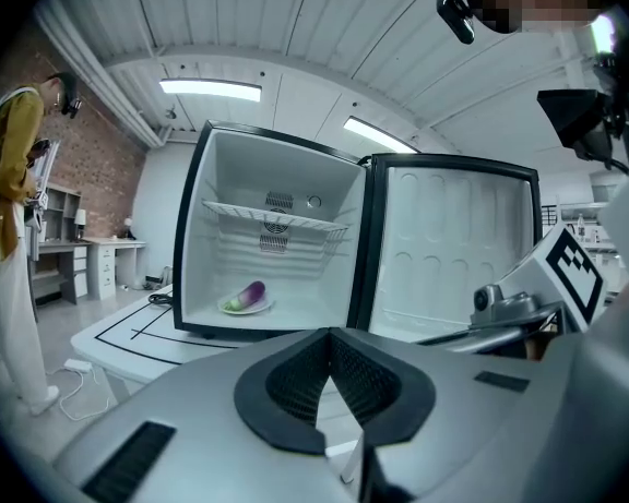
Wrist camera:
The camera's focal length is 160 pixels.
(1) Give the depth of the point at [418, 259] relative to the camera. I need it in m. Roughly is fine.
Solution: Around 0.31 metres.
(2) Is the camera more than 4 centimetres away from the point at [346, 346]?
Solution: Yes.
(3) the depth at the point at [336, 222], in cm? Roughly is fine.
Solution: The point at [336, 222] sits about 50 centimetres away.
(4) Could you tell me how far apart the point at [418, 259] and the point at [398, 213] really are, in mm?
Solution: My estimate is 108 millimetres.
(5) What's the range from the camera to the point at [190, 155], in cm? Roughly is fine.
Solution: 247 centimetres.
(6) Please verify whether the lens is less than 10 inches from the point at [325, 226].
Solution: No.
